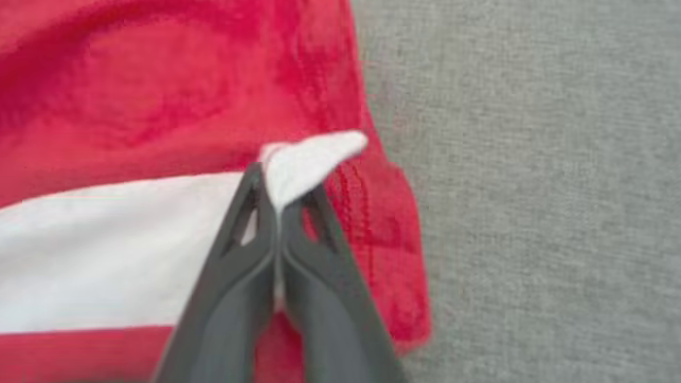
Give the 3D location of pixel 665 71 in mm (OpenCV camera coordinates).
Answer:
(106, -40, 185)

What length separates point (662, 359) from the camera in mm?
135

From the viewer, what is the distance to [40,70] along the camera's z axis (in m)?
0.126

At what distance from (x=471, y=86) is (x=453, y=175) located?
3.8cm

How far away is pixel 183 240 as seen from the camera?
0.118m

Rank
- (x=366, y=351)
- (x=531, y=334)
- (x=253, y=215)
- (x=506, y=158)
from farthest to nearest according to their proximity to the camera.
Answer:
(x=506, y=158) → (x=531, y=334) → (x=253, y=215) → (x=366, y=351)

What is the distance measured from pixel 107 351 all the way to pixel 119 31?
0.081 metres

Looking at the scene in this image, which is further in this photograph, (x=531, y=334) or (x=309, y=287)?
(x=531, y=334)

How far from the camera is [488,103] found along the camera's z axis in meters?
0.176

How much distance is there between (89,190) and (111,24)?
4.5cm

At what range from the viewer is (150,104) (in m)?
0.133

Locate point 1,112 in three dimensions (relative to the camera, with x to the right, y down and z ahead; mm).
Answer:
(-89, -20, 125)

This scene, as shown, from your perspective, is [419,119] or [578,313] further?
[419,119]

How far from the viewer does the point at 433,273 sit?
0.144m

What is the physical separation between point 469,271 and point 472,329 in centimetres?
1.5

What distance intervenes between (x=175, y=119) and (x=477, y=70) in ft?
0.346

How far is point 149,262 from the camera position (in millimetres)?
117

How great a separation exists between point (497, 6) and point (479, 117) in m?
0.059

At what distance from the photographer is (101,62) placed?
130mm

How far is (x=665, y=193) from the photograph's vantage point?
158mm

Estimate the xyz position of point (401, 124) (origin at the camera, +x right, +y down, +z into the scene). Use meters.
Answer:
(0.019, -0.022, 0.171)

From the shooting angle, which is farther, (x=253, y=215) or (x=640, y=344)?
(x=640, y=344)

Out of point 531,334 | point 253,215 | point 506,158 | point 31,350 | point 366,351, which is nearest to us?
point 366,351
